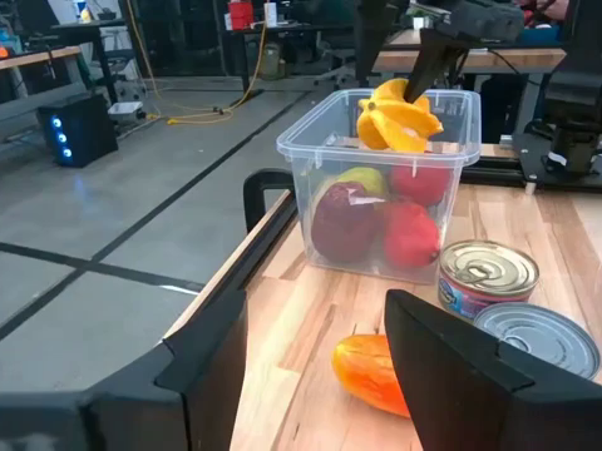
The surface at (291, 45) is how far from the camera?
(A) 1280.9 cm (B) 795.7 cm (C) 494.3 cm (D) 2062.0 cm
C
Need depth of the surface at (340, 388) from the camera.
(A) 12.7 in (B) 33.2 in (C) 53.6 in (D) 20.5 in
A
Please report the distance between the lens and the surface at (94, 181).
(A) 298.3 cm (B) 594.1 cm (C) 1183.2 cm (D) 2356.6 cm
A
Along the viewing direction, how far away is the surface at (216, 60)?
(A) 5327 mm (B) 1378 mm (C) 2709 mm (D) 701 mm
A
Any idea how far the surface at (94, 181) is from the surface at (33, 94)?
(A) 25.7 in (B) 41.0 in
B
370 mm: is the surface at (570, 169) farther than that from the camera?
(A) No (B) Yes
B
